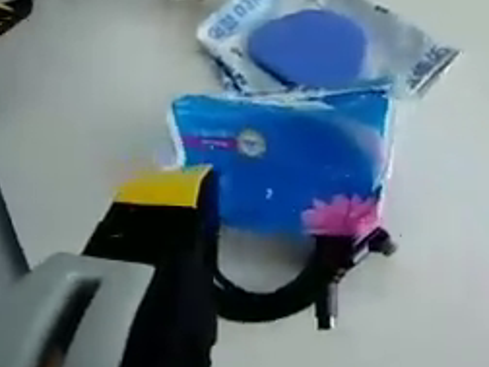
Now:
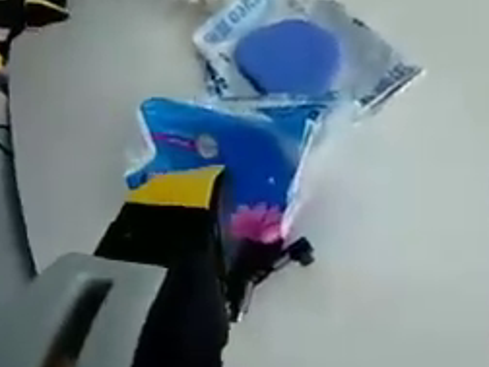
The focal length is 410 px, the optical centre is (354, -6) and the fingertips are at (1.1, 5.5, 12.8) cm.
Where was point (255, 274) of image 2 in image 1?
[335, 271]
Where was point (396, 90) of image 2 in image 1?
[439, 72]
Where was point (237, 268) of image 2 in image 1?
[311, 265]
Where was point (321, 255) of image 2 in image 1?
[401, 245]
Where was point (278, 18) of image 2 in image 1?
[290, 9]
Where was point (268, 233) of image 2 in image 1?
[360, 226]
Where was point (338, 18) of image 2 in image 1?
[358, 6]
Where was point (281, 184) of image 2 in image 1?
[359, 174]
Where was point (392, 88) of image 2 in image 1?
[434, 71]
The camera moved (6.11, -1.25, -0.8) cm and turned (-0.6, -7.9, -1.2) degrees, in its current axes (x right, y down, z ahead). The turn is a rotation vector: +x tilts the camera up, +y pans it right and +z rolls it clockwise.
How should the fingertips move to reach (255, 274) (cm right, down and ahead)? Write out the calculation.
In image 1: (335, 271)
Lens distortion: too large to triangulate
Estimated depth ≈ 16.7 cm
Right of the camera ≈ -5.0 cm
Down from the camera ≈ 14.2 cm
From the fingertips = (right, down, depth) - fingertips = (-5.0, 14.2, 16.7) - (1.1, 5.5, 12.8) = (-6.1, 8.7, 3.9) cm
If I closed now, would that point be between the fingertips? no
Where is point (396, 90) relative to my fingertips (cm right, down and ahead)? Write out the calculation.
In image 1: (439, 72)
Lens distortion: small
With the camera's turn undone = (439, 72) rotated by (0.6, 7.9, 1.2) degrees = (498, 73)
Shift in x = 498 - 396 = 102 px
Pixels from centre = 498 - 354 = 144 px
Depth = (focal length × move right - pixels from centre × move ahead) / shift = (410 × 6.11 - 144 × (-0.8)) / 102 = (2505.1 - (-115.2)) / 102 = 2620.3 / 102 = 25.7 cm
Right of the camera ≈ 2.7 cm
Down from the camera ≈ 6.2 cm
From the fingertips = (right, down, depth) - fingertips = (2.7, 6.2, 25.7) - (1.1, 5.5, 12.8) = (1.6, 0.7, 12.9) cm
If I closed now, would that point be between the fingertips? no
